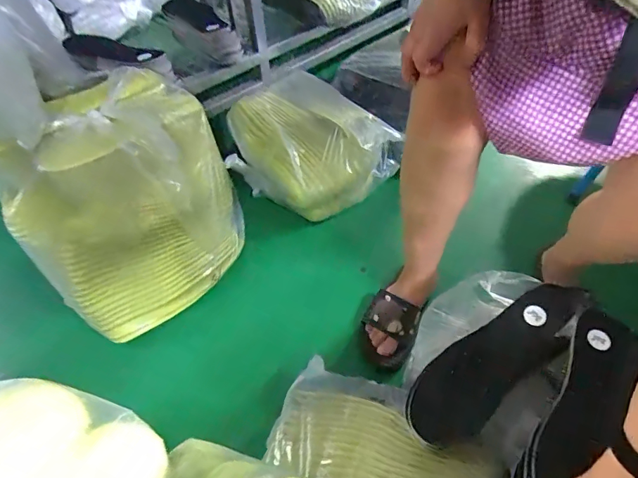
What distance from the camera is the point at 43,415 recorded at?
0.35 metres

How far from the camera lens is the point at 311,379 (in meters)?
0.60

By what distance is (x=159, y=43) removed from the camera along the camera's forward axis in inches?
41.09

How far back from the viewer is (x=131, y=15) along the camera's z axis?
997mm

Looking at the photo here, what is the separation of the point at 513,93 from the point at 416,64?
4.29 inches

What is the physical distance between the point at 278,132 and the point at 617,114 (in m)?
0.57

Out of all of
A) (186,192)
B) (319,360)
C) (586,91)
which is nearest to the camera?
(586,91)

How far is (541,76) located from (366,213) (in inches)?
24.30

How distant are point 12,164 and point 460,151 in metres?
0.61

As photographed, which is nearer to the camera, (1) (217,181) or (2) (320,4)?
(1) (217,181)

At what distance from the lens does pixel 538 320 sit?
0.53 meters

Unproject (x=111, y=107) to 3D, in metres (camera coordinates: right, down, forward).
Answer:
(-0.311, -0.199, 0.681)

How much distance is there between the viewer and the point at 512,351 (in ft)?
1.73

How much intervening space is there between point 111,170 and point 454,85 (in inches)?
18.66

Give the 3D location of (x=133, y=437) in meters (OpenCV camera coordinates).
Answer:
(-0.150, 0.163, 0.367)

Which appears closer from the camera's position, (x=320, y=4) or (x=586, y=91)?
(x=586, y=91)

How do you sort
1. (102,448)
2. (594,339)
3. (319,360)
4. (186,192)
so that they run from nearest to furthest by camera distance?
1. (102,448)
2. (594,339)
3. (319,360)
4. (186,192)

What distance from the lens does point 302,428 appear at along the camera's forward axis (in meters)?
0.54

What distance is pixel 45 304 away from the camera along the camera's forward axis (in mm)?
1018

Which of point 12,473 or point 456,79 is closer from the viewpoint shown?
point 12,473

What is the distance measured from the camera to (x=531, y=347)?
524 millimetres

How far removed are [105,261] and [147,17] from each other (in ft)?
2.11

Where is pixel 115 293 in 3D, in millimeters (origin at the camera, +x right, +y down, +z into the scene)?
(-321, 87, 715)
